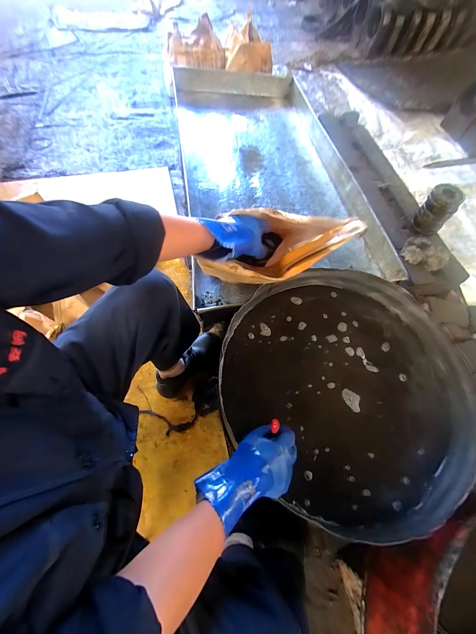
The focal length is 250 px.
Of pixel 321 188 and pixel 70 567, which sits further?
pixel 321 188

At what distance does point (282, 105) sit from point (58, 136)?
1285mm

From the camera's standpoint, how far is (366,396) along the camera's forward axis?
59.9 centimetres

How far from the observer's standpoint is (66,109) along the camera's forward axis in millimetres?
1529

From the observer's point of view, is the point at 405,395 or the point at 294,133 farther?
the point at 294,133

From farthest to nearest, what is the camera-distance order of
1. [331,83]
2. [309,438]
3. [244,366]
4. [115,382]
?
[331,83], [244,366], [309,438], [115,382]

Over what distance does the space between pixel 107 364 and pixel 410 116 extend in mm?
2183

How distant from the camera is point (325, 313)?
690 mm

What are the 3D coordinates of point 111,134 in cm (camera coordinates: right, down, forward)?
(-74.1, -107.2, 147.0)

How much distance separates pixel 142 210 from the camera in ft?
1.07

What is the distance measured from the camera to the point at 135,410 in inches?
18.01

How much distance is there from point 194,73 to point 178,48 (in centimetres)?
35.8

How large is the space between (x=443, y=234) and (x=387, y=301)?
927 millimetres

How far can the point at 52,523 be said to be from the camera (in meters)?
0.20

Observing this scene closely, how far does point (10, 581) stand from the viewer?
0.530ft

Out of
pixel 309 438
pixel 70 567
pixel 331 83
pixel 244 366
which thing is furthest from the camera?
pixel 331 83

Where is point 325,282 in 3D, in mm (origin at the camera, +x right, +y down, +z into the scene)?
(250, -100, 717)

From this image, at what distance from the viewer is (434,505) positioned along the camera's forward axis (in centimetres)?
47.7

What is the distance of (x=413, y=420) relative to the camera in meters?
0.58

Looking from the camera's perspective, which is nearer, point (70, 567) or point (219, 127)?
point (70, 567)

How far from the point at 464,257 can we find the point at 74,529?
1.60m

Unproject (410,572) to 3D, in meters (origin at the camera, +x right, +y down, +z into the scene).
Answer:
(0.309, 0.459, 0.448)

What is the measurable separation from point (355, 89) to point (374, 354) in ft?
6.48
